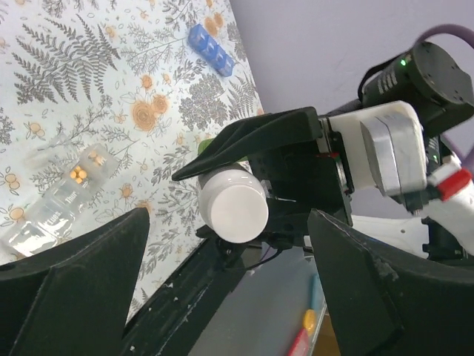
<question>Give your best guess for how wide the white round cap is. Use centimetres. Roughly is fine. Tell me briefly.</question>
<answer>4 centimetres</answer>
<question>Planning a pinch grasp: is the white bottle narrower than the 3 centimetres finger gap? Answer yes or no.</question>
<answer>No</answer>
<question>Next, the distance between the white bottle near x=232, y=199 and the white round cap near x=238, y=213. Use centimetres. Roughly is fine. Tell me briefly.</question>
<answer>Approximately 1 centimetre.</answer>
